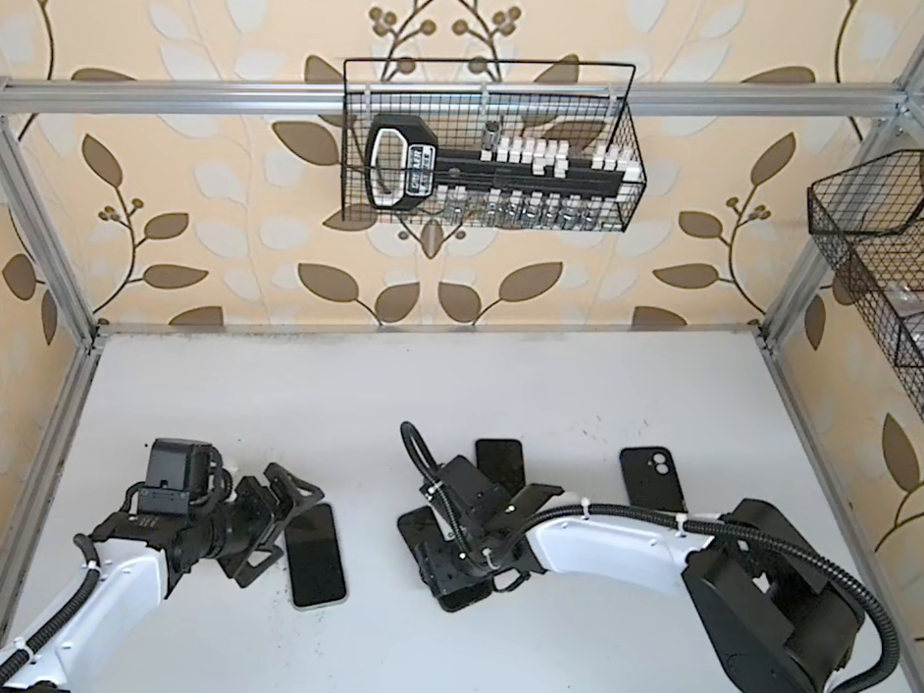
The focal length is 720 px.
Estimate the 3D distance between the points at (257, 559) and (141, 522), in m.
0.227
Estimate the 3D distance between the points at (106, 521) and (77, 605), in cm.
13.5
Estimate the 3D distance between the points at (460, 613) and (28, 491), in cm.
67.2
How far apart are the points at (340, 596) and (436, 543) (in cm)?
15.9
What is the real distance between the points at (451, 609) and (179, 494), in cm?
39.4
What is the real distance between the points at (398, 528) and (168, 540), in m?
0.415
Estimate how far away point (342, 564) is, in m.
0.954
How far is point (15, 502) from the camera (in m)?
1.073
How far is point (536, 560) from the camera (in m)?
0.676
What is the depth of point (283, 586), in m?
0.942
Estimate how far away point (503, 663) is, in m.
0.876
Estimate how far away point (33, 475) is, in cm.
110.9
